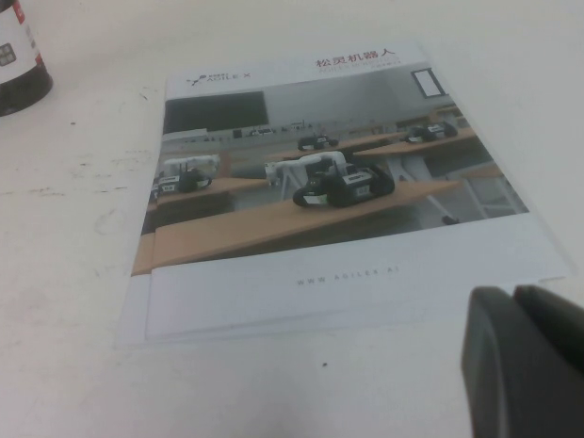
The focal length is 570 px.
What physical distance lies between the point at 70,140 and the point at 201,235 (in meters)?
0.174

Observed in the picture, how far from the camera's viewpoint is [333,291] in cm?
29.6

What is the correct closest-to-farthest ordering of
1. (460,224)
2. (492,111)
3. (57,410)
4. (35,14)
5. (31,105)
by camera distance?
1. (57,410)
2. (460,224)
3. (492,111)
4. (31,105)
5. (35,14)

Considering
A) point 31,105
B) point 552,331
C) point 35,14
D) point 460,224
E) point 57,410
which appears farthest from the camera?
point 35,14

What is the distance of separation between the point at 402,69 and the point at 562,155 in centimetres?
15.7

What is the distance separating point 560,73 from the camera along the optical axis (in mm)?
433

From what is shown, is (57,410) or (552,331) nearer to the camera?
(552,331)

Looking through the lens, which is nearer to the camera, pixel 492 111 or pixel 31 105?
pixel 492 111

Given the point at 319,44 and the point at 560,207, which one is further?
the point at 319,44

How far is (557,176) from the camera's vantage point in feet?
1.127

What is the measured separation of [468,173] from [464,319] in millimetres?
115

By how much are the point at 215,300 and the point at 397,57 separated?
11.25 inches

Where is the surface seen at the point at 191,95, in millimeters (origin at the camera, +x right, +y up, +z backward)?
(-84, 104, -477)

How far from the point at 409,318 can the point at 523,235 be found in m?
0.084

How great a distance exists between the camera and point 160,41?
22.56 inches

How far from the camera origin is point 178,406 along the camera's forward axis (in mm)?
256

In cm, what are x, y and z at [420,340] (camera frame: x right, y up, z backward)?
(6.0, -5.7, -26.7)

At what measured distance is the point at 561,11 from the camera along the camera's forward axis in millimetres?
512

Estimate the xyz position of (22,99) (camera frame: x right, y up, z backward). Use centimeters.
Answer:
(-23.3, 10.3, -49.2)

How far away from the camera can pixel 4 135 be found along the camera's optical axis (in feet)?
1.527

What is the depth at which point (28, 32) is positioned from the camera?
1.606ft

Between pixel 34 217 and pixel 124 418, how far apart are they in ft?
0.588

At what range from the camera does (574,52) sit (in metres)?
0.454
